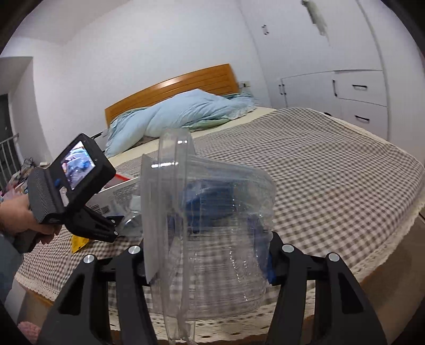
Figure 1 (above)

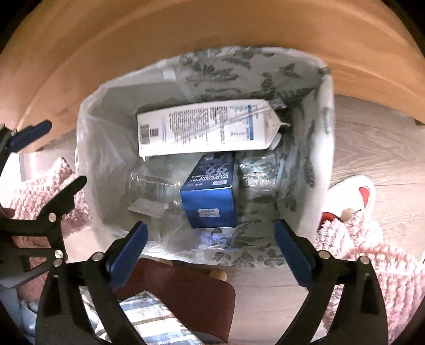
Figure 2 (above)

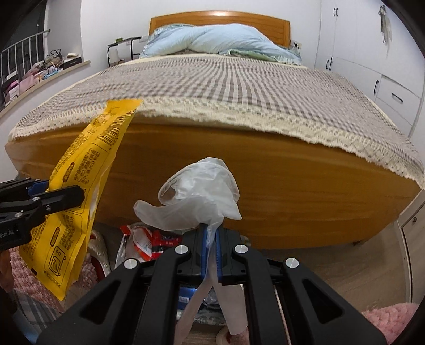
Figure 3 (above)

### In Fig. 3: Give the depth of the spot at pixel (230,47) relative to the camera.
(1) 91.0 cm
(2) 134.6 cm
(1) 91.0 cm

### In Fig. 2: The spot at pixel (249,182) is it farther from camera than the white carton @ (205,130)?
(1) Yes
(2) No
(1) Yes

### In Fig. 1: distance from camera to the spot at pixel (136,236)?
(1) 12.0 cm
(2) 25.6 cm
(2) 25.6 cm

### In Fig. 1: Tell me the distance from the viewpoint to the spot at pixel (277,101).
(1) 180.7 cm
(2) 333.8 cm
(1) 180.7 cm

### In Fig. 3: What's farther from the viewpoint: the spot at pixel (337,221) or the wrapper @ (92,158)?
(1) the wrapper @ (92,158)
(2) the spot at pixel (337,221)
(2) the spot at pixel (337,221)

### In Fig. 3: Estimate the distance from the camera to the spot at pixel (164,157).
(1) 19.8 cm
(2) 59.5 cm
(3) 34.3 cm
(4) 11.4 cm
(1) 19.8 cm

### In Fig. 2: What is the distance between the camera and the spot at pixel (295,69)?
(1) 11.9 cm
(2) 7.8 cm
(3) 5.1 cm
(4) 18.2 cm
(1) 11.9 cm

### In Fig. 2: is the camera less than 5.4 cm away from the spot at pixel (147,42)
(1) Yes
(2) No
(2) No

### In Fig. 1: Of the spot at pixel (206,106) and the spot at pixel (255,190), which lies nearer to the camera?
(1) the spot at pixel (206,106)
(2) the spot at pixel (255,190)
(2) the spot at pixel (255,190)

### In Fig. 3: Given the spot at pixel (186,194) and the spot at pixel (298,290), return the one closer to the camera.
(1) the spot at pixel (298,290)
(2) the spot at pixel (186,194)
(1) the spot at pixel (298,290)

